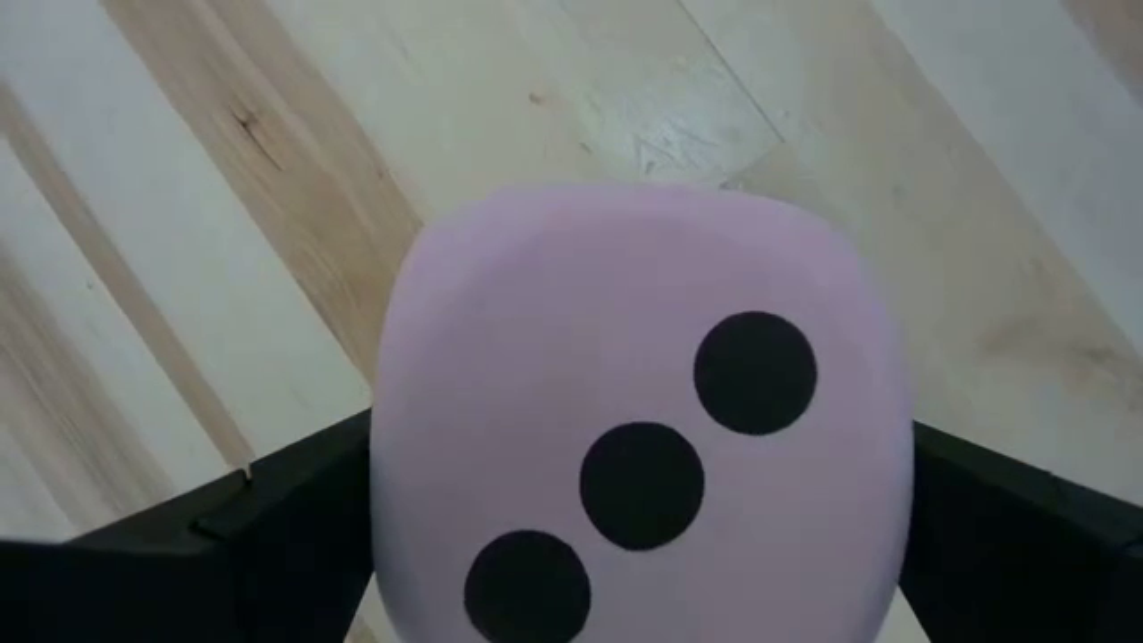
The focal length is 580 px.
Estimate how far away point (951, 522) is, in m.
0.078
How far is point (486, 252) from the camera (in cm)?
7.7
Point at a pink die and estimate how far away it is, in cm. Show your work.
Position in the image: (645, 438)
Opposite edges: (374, 414), (909, 414)
Span in pixels = 909 − 374 = 535 px
True span ≈ 7.3 cm
Depth = focal length × true span / span in pixels = 580 × 7.3 / 535 = 7.9 cm
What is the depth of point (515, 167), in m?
0.161
